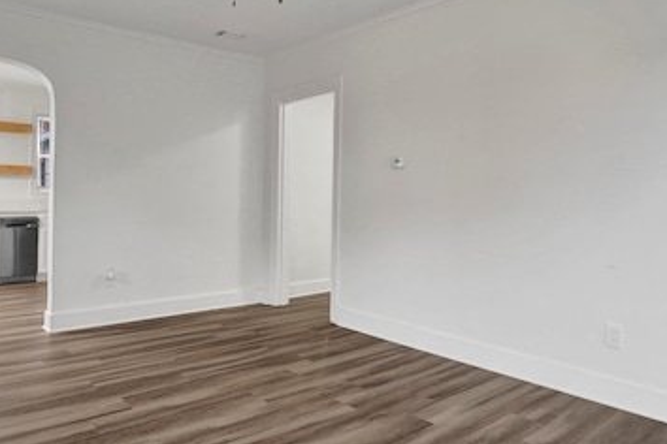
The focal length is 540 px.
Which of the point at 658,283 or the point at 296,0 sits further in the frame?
the point at 296,0

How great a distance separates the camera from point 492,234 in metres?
3.63

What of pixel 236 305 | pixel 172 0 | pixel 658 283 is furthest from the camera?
pixel 236 305

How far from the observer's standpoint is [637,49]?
2.95m

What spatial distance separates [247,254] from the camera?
553 centimetres

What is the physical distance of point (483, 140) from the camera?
12.0 ft

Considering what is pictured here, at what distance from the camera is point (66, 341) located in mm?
4094

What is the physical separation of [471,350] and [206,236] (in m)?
2.74

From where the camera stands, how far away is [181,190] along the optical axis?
5038mm

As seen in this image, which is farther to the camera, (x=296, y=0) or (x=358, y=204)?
(x=358, y=204)

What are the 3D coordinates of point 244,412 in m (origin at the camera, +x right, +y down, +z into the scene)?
(-0.49, 1.02, 2.90)

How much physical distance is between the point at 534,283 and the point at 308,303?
2711 millimetres

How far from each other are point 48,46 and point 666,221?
14.6 feet

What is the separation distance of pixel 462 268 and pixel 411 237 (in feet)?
1.64

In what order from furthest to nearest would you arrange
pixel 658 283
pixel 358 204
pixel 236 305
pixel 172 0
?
1. pixel 236 305
2. pixel 358 204
3. pixel 172 0
4. pixel 658 283

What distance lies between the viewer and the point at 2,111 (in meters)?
6.72

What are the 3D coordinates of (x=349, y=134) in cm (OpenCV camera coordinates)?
(13, -76, 462)

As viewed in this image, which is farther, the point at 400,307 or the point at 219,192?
the point at 219,192

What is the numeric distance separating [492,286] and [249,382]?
1700mm

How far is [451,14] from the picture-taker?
379cm

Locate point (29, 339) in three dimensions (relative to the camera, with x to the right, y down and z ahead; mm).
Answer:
(-2375, 909, 4128)

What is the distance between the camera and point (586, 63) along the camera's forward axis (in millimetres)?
3146

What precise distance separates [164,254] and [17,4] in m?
2.37
